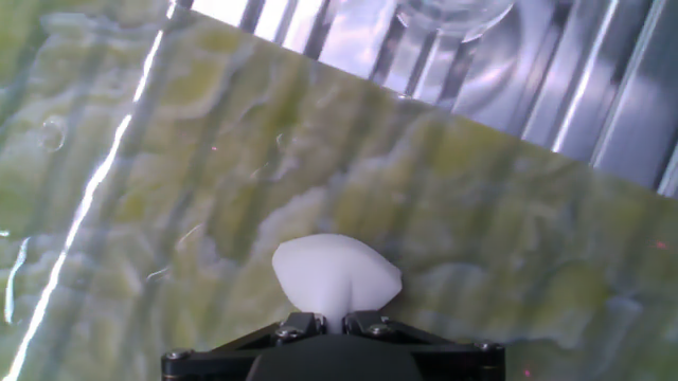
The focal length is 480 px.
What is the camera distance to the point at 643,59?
0.254m

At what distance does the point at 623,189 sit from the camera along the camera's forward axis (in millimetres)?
255

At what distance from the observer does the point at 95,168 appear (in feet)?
0.927

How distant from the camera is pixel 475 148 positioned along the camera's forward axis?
0.860 feet

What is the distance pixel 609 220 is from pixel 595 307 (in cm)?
4.7

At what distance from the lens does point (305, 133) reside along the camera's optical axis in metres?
0.271

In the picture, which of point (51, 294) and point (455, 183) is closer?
point (455, 183)

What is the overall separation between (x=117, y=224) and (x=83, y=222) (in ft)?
0.069

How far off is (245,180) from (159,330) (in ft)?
0.331

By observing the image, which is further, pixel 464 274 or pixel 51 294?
pixel 51 294

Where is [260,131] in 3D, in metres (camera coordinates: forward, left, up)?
(0.273, 0.047, 0.031)

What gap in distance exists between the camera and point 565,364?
258mm

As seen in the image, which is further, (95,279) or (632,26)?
(95,279)

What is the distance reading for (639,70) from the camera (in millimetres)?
255

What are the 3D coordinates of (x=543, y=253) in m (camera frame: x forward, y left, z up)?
(0.259, -0.109, -0.036)

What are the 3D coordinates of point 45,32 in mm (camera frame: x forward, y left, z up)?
(286, 177, 92)

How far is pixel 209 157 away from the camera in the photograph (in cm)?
27.6

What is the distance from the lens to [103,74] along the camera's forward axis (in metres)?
0.282

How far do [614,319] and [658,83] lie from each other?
0.127m

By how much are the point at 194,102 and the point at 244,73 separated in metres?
0.033

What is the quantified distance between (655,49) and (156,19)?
276 millimetres
